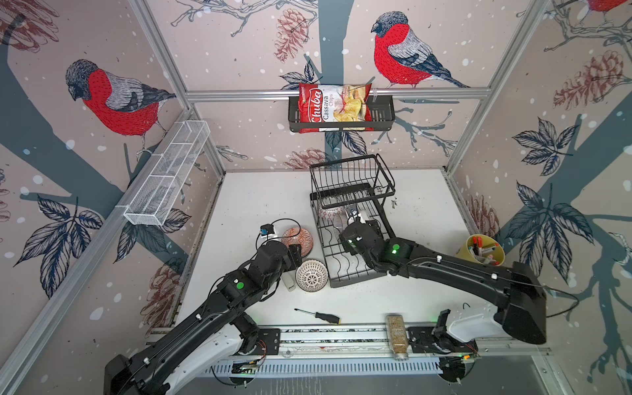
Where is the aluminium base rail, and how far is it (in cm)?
(358, 349), 73.7 cm
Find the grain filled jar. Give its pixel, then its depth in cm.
(396, 327), 73.1 cm
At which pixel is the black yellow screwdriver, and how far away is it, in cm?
(333, 319), 77.6 cm
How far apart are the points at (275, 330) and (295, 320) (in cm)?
7.3
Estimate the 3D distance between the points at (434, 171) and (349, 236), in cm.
84.8
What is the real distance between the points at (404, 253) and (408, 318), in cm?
38.4
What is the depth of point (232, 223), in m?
1.036
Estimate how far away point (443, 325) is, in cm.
64.7
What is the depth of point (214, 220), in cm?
105.7
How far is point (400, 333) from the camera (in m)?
0.720
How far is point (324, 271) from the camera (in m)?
0.853
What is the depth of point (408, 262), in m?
0.513
